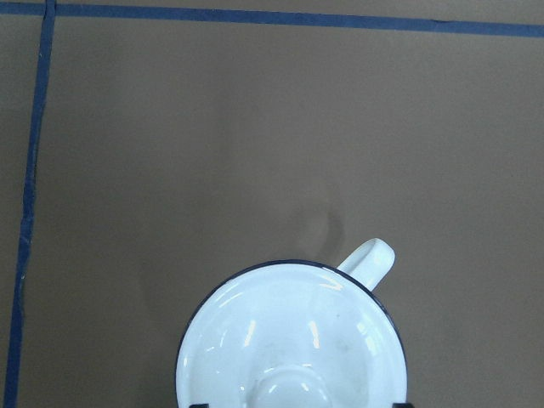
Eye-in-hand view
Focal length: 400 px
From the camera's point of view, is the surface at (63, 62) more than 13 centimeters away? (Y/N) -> Y
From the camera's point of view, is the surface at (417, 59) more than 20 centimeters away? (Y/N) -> Y
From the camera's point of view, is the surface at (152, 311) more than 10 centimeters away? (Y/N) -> Y
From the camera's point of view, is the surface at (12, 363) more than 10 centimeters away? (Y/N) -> Y
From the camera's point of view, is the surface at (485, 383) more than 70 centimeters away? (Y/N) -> N
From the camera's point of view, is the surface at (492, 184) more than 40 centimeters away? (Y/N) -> N
